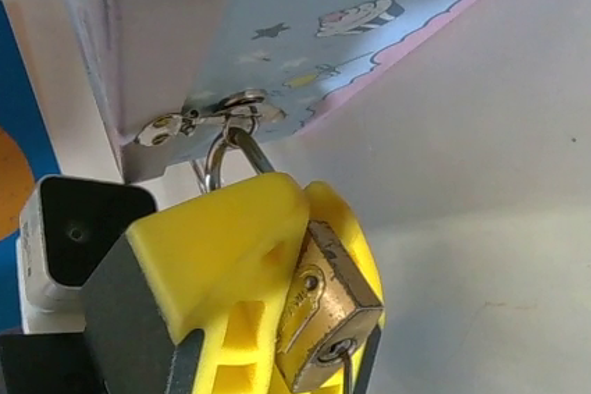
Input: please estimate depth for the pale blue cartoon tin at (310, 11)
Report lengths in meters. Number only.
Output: 0.090
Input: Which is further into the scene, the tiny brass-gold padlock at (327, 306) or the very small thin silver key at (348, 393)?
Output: very small thin silver key
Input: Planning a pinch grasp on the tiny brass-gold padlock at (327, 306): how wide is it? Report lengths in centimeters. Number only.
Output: 2.0
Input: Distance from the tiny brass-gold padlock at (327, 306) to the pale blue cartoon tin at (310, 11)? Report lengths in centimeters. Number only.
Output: 5.4
